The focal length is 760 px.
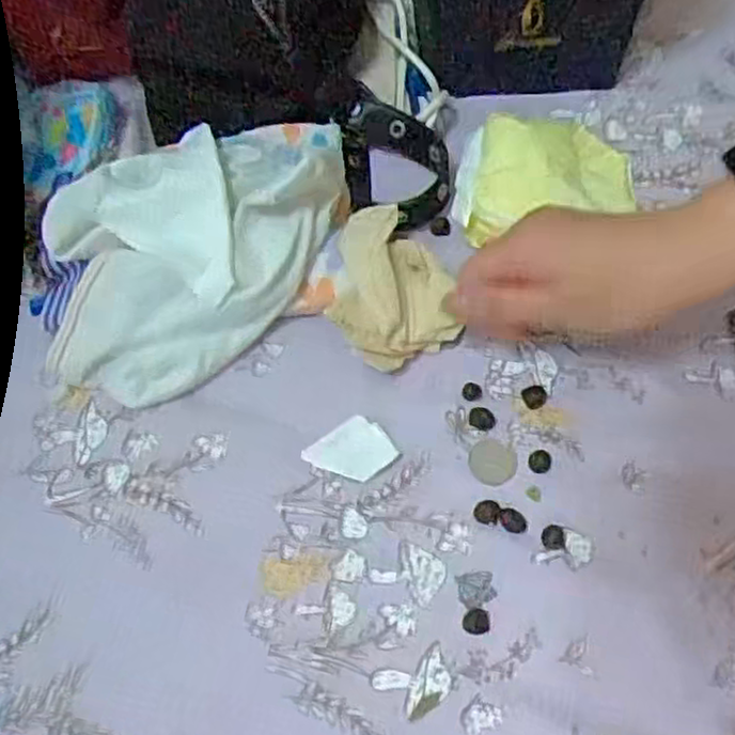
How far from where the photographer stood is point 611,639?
14.32 inches

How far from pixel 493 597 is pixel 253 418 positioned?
153mm

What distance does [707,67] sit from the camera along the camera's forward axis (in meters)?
0.499

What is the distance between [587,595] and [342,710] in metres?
0.129

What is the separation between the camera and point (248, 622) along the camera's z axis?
1.207 ft

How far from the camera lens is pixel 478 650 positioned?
0.362m

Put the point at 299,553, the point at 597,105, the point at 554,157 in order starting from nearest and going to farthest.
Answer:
the point at 299,553, the point at 554,157, the point at 597,105

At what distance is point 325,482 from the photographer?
0.396 meters

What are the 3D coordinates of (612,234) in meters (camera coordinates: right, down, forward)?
(0.115, -0.062, 0.359)

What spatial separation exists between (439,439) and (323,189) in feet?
0.500

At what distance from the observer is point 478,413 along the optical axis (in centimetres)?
41.1

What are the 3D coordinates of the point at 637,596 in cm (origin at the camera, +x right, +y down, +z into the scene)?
(13.1, 11.1, 37.1)

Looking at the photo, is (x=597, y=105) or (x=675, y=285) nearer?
(x=675, y=285)

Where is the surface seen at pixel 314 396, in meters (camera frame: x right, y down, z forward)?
(-0.029, 0.016, 0.415)

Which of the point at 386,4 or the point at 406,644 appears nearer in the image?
the point at 406,644

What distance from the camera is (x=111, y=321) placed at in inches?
16.35

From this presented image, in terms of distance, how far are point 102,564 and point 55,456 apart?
0.215 ft

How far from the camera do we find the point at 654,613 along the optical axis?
0.368 metres

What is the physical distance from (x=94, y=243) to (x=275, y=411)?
0.437 ft

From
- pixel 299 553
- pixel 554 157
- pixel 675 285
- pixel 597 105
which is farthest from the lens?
pixel 597 105

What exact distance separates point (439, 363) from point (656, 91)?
0.785ft

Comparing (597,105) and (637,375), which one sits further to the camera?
(597,105)

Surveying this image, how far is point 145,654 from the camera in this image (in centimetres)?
36.5
